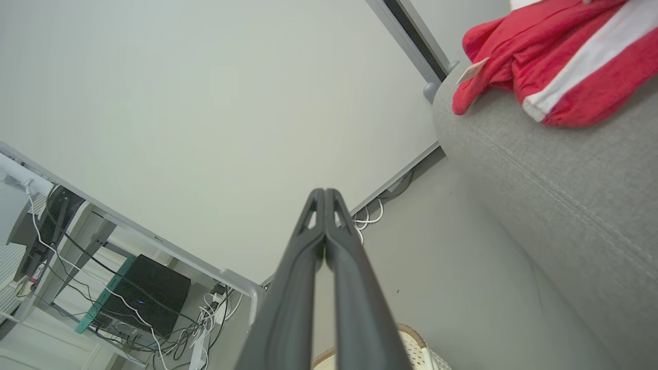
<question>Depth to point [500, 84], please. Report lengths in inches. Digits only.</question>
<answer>10.3</answer>
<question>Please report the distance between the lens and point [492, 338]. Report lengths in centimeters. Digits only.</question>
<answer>44.5</answer>
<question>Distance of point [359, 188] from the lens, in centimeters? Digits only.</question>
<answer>83.6</answer>
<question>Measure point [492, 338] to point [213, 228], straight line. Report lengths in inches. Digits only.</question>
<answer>32.8</answer>
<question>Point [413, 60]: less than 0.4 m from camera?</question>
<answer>no</answer>
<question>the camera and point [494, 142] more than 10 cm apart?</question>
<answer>yes</answer>
